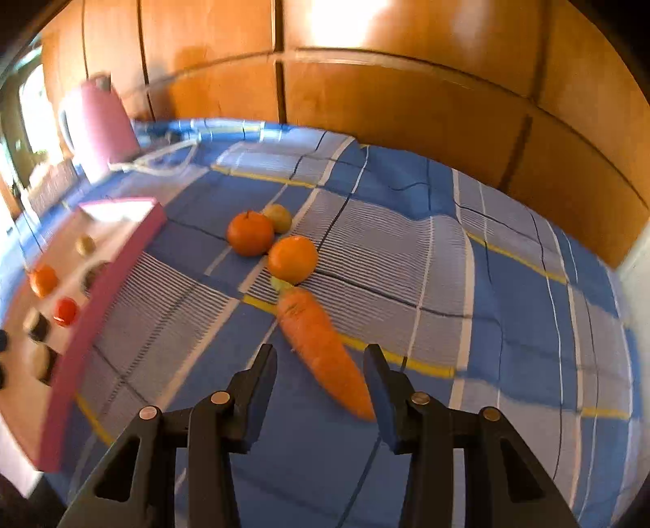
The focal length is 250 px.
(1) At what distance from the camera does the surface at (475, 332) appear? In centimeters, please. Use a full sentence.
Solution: Seen from the camera, the surface at (475, 332) lies at a depth of 15.9 cm.
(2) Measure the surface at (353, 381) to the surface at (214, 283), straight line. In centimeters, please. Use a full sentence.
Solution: Taking depth into account, the surface at (353, 381) and the surface at (214, 283) are 13.3 cm apart.
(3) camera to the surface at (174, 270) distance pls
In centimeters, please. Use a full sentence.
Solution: The distance from the camera to the surface at (174, 270) comes out to 19.9 cm.
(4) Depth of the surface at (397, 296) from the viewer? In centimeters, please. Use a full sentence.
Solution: The distance from the camera to the surface at (397, 296) comes out to 18.9 cm.
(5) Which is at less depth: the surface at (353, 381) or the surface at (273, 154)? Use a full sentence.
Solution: From the camera's viewpoint, the closer of the surface at (353, 381) and the surface at (273, 154) is the surface at (353, 381).
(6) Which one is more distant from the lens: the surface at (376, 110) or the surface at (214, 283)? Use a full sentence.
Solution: In terms of distance to the camera, between the surface at (376, 110) and the surface at (214, 283) the larger belongs to the surface at (376, 110).
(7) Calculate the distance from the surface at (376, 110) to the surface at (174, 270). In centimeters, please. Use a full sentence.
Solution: The real-world distance between the surface at (376, 110) and the surface at (174, 270) is approximately 34.8 cm.
